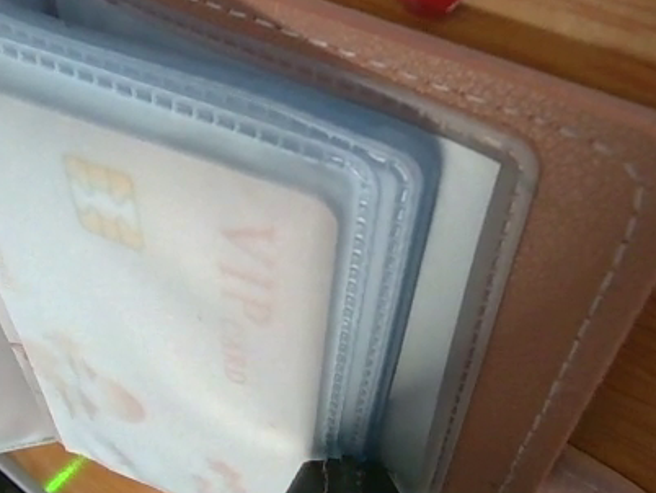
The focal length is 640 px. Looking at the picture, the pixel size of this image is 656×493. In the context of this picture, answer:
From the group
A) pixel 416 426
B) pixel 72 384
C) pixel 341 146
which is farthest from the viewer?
pixel 72 384

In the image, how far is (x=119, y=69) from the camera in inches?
2.40

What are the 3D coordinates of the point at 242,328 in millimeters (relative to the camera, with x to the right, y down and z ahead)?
(-10, 10, 76)

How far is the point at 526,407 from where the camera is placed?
0.066 m

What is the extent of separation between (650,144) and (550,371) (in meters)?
0.025

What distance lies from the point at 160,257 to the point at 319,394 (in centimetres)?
2.5

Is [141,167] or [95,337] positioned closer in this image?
[141,167]

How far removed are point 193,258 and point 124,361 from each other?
3.1 cm

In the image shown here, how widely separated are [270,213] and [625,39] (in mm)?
34

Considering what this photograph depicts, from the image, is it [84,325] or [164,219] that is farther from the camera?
[84,325]

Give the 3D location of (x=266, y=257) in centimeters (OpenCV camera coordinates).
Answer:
(-0.6, 0.1, 6.6)

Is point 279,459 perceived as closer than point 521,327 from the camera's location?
No

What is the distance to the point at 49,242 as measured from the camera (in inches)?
3.22

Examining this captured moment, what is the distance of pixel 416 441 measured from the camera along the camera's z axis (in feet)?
0.255

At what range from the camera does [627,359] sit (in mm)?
60

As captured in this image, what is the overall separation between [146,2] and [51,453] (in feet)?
0.861

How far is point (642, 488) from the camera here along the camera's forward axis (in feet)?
0.225

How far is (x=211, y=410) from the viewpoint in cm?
9.3

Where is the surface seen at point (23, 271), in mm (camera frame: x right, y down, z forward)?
(-42, 4, 89)

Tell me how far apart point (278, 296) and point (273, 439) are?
0.099 feet

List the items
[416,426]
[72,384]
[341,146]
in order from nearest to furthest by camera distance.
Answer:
1. [341,146]
2. [416,426]
3. [72,384]

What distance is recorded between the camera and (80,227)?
77 millimetres

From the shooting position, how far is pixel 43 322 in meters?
0.096
